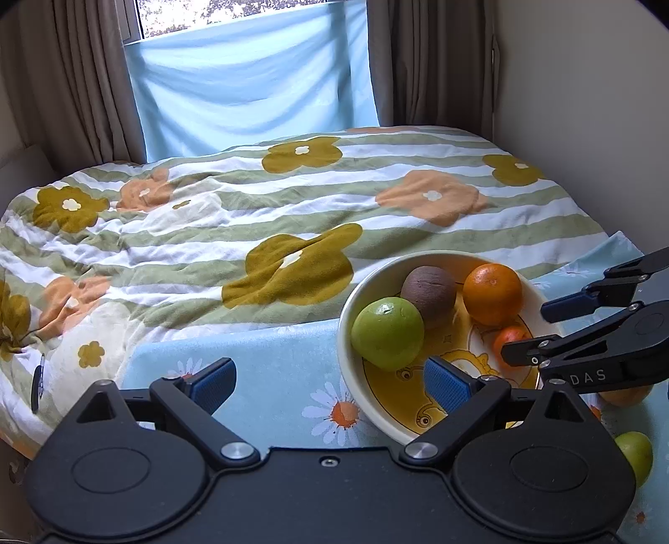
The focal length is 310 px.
Prompt: Looking through the camera, how would the bowl located at (x=393, y=399) have to move, left/right, up/down and forward/back, to end up at the green apple located at (x=386, y=333)?
Response: 8 millimeters left / 52 millimeters up / 7 millimeters back

Prompt: relative to the mandarin located at (x=491, y=289), is the green apple located at (x=386, y=333) left or right in the picture?
Response: left

Prompt: Is the green apple located at (x=386, y=333) too wide relative to a 110 millimeters gripper opening?
Response: no

Prompt: In the image, to move the bowl located at (x=393, y=399) to the mandarin located at (x=491, y=289), is the direction down or up?
Response: up

